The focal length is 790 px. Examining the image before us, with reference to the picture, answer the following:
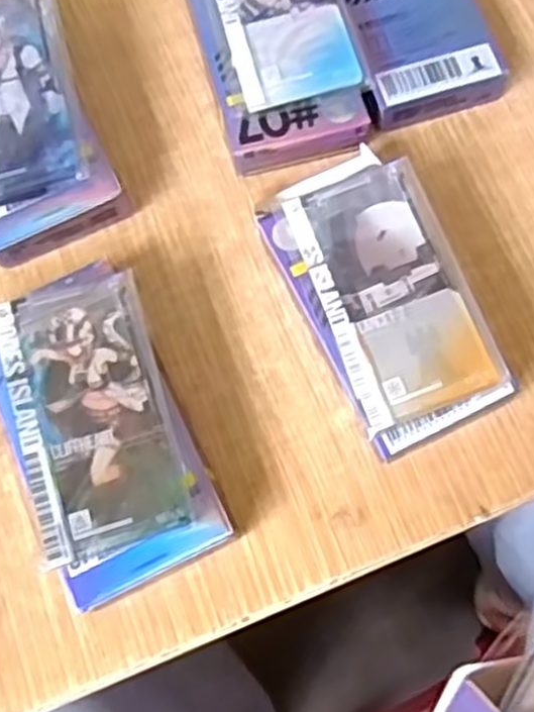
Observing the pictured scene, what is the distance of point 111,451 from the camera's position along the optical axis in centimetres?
28.9

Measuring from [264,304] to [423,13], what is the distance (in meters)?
0.15

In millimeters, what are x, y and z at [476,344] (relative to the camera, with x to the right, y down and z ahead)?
(78, -4, 288)

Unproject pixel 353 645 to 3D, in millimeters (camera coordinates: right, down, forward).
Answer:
(99, 329, 889)

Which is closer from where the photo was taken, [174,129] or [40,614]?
[40,614]

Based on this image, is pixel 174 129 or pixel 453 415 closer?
pixel 453 415

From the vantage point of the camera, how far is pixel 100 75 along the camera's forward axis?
38.0 centimetres

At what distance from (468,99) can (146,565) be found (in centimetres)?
24.2

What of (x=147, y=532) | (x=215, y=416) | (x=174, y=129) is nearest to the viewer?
(x=147, y=532)

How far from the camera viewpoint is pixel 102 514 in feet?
0.92

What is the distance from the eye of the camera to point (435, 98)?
347 mm

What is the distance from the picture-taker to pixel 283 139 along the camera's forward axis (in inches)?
13.34

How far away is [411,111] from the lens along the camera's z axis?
1.143 feet

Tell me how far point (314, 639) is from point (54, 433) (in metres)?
0.69

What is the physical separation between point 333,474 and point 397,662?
2.119 ft

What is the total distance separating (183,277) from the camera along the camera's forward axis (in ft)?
1.13

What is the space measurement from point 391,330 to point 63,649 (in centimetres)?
17.1

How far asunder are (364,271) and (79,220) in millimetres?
125

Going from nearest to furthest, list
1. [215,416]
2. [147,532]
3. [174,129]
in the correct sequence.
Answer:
[147,532], [215,416], [174,129]

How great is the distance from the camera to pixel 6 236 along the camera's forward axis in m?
0.34

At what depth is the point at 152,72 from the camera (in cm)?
37.9

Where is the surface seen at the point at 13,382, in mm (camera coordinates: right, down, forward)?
(-91, 10, 293)
